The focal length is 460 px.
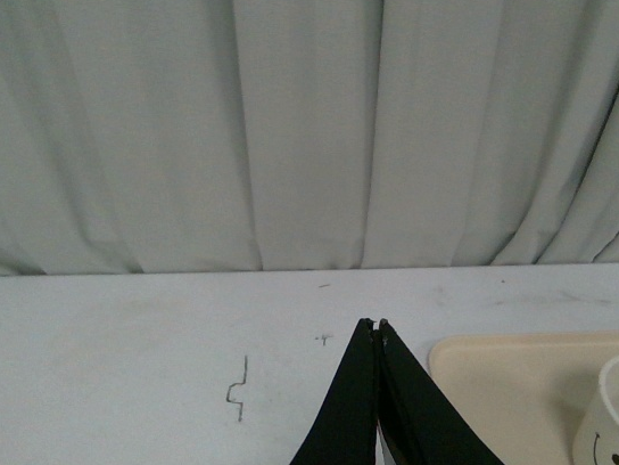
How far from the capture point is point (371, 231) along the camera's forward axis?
502mm

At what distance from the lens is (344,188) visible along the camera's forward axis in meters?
0.460

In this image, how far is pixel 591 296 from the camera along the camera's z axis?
0.507m

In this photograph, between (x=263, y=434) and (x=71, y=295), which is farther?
(x=71, y=295)

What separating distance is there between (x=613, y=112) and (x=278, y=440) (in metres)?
0.430

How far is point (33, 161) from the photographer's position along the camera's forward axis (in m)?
0.433

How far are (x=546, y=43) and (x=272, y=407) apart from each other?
400 millimetres

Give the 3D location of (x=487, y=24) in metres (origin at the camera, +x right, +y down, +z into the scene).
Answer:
(0.147, -0.172, 0.367)

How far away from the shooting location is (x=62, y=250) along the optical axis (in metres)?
0.522

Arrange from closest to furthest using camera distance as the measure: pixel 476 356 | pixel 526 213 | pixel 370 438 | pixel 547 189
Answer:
1. pixel 370 438
2. pixel 476 356
3. pixel 547 189
4. pixel 526 213

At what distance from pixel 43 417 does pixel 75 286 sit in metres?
0.185

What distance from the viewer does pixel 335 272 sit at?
1.815 feet

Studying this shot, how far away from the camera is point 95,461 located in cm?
36.1

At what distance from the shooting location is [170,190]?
1.508 feet

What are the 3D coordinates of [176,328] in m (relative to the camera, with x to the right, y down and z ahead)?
(-0.139, 0.101, 0.483)

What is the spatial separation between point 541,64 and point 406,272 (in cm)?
26.7

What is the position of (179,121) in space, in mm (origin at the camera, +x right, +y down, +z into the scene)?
(-118, -100, 412)

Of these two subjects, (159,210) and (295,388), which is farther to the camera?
(159,210)

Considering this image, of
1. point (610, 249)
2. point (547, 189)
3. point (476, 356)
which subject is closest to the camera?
point (476, 356)

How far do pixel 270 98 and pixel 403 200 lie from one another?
0.173 metres

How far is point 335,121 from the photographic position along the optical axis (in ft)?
1.348

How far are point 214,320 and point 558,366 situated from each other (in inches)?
13.62
